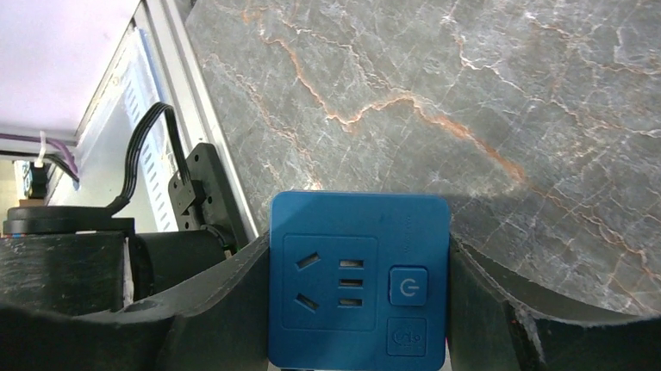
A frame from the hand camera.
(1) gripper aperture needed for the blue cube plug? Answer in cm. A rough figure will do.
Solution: ~6 centimeters.
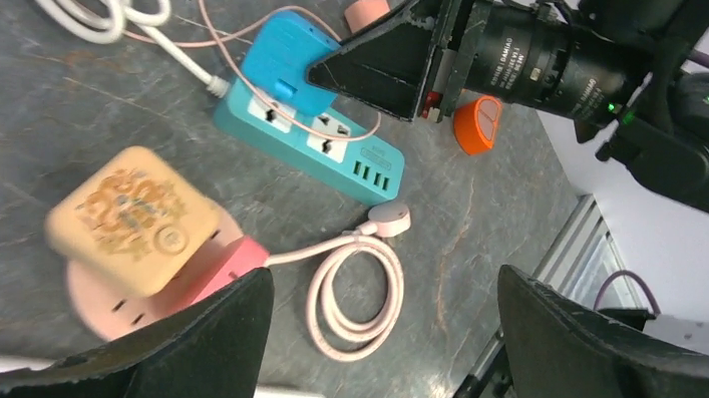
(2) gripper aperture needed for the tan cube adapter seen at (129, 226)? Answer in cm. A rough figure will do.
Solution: ~6 centimeters.
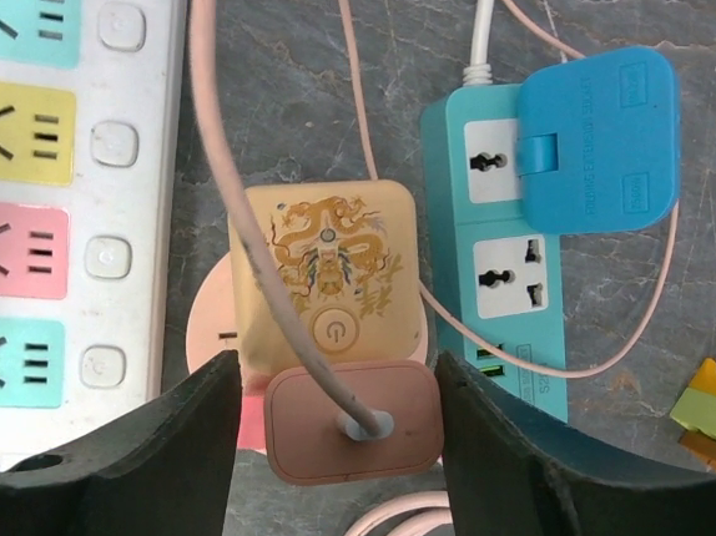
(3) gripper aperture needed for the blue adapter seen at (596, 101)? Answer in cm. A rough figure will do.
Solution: ~6 centimeters.
